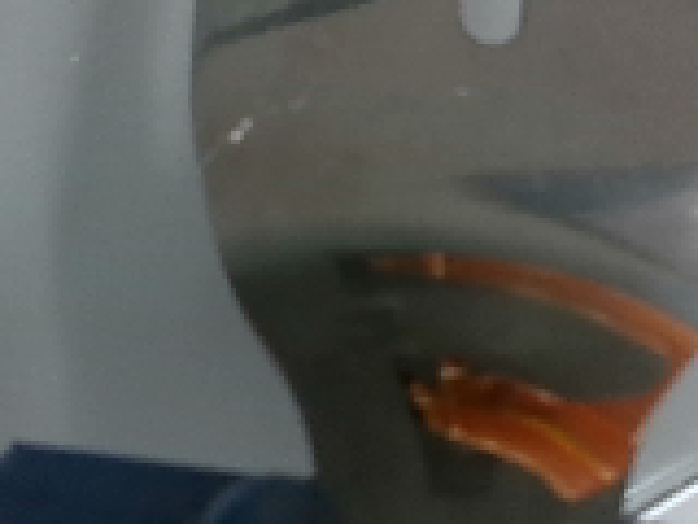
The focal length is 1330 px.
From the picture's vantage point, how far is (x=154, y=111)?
155 mm

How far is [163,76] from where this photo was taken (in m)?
0.157

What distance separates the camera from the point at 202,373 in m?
0.145

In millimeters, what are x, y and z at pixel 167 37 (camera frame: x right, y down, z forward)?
(-22, -27, 158)

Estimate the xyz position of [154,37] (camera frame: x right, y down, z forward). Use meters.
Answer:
(-0.023, -0.027, 0.158)

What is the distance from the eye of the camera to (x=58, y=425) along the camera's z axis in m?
0.143

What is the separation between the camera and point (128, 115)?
0.509 feet

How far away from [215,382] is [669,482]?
50 millimetres

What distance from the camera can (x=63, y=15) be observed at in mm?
159

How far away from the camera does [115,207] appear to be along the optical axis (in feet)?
0.497

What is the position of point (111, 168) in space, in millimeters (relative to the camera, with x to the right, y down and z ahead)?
(-27, -11, 153)

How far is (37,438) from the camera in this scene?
0.142m

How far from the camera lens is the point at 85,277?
0.149 meters
